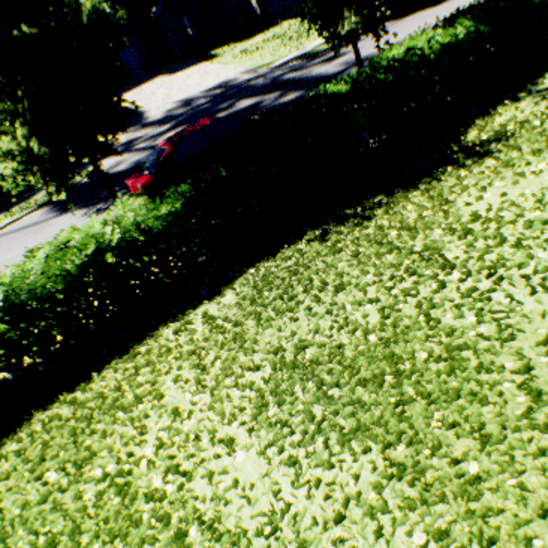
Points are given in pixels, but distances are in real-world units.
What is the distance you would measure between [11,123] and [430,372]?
8.06m

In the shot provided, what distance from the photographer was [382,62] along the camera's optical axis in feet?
33.7

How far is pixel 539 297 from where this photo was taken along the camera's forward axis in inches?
172

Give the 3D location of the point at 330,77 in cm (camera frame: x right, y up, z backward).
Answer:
(217, 750, -1849)

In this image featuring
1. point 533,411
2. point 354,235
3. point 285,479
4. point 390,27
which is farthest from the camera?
point 390,27

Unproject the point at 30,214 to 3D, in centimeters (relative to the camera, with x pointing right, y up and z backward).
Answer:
(-938, 226, -1886)

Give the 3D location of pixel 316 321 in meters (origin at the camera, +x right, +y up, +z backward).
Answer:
(0.52, -0.58, -5.76)

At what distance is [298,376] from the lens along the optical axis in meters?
5.02

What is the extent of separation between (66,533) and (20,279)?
4.24 meters

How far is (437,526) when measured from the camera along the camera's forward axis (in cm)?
303

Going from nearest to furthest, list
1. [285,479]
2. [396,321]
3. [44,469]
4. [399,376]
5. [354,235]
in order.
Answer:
1. [285,479]
2. [399,376]
3. [396,321]
4. [44,469]
5. [354,235]

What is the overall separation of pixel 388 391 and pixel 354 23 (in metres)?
9.98

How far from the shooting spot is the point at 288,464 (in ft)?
13.6

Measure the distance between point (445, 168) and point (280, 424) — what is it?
5.58 m

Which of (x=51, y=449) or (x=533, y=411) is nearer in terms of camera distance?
(x=533, y=411)

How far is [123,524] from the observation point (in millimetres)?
4335

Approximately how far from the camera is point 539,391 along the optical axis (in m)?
3.50

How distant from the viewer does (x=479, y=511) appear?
2.95 m

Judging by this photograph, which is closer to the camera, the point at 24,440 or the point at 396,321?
the point at 396,321

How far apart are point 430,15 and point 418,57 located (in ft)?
44.1

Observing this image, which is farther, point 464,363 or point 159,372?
point 159,372

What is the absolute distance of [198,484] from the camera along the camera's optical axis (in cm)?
444

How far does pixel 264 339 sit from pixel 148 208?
3.31m
